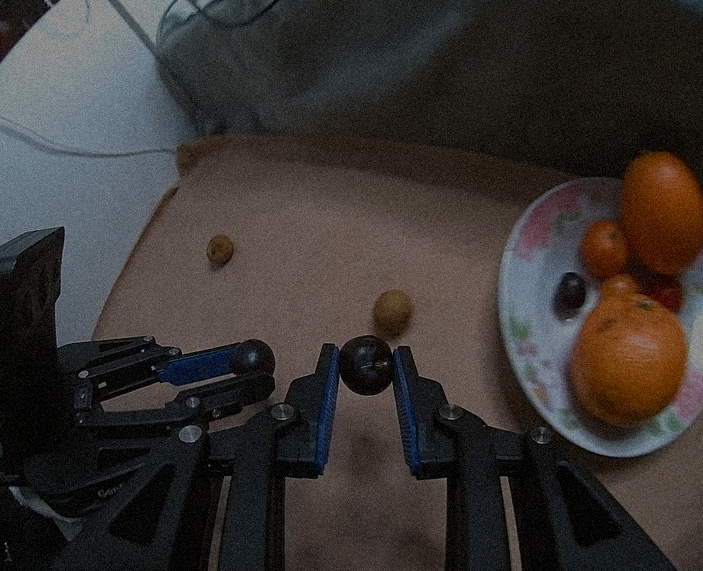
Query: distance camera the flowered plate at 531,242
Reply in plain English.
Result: The flowered plate at 531,242 lies at roughly 161 mm from the camera.
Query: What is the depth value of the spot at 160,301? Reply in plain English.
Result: From the lens, the spot at 160,301 is about 315 mm away.
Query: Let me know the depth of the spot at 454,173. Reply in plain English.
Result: In camera coordinates, the spot at 454,173 has a depth of 224 mm.
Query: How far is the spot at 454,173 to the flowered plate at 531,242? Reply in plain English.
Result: Measured point to point, the spot at 454,173 and the flowered plate at 531,242 are 94 mm apart.
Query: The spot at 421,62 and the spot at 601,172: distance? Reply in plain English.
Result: Going straight from the spot at 421,62 to the spot at 601,172 covers 151 mm.
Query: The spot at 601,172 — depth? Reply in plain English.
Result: The scene depth at the spot at 601,172 is 151 mm.
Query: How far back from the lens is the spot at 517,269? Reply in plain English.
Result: Looking through the camera, the spot at 517,269 is about 157 mm away.
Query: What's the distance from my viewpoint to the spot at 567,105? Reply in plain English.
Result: The spot at 567,105 has a depth from the camera of 123 mm.
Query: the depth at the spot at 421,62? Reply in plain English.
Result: From where the picture was taken, the spot at 421,62 is about 148 mm away.
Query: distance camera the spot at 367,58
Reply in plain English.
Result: The range from the camera to the spot at 367,58 is 168 mm.
